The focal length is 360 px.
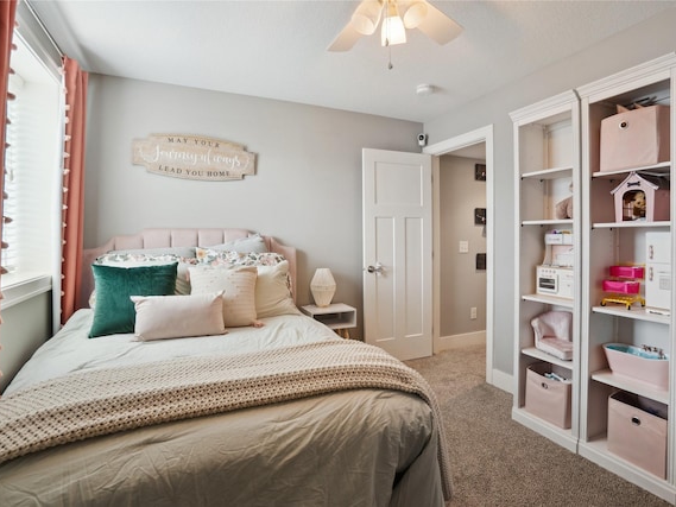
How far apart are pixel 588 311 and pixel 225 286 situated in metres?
2.11

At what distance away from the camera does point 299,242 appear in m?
3.36

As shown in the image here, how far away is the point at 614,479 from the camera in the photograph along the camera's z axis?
5.90ft

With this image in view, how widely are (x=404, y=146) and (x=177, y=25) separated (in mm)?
2338

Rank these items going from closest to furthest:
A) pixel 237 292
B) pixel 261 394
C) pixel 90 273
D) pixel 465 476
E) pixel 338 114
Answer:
pixel 261 394, pixel 465 476, pixel 237 292, pixel 90 273, pixel 338 114

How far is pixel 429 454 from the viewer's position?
3.93ft

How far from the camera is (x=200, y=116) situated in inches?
120

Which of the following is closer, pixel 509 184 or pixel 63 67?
pixel 63 67

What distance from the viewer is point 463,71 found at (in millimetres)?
2653

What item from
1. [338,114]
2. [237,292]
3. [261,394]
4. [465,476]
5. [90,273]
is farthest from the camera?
[338,114]

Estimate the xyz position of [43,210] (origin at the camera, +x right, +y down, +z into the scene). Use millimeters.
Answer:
(-1864, -272, 2370)

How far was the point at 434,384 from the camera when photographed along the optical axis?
306cm

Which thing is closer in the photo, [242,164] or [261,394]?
[261,394]

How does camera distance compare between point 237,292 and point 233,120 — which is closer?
point 237,292

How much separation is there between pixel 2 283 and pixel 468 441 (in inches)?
105

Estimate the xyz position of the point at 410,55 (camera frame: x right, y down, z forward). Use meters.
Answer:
(0.50, -1.34, 2.42)

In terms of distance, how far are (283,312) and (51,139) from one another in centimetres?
183

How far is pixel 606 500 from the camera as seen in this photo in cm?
164

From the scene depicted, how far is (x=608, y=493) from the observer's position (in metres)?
1.69

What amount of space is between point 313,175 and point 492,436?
8.30 feet

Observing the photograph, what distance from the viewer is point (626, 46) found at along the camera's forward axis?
6.85 ft

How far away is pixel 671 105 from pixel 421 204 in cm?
218

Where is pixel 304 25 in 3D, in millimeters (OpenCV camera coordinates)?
(-188, -1320, 2096)
